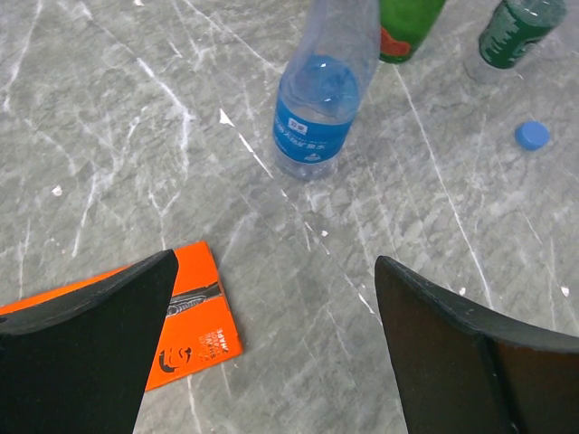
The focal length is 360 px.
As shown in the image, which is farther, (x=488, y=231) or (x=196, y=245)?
(x=488, y=231)

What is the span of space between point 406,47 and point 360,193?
7.15 inches

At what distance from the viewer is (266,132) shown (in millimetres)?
376

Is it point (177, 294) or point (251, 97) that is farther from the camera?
point (251, 97)

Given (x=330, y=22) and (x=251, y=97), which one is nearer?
(x=330, y=22)

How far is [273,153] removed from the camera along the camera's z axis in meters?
0.367

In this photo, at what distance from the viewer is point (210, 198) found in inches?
13.59

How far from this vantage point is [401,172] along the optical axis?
37.3 centimetres

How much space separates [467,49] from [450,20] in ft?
0.162

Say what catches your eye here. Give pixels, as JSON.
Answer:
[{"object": "clear bottle", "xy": [321, 100]}]

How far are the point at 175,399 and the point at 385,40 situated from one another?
1.361ft

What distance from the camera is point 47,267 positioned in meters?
0.310

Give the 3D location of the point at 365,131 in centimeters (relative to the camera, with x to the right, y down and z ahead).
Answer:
(8.4, -9.6, 38.6)

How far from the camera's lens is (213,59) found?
0.402m

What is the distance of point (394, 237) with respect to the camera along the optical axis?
34.8 cm

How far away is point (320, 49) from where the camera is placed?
0.207m

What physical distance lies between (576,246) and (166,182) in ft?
1.386

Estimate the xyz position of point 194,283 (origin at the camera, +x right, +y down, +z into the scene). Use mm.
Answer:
(-78, 53, 294)
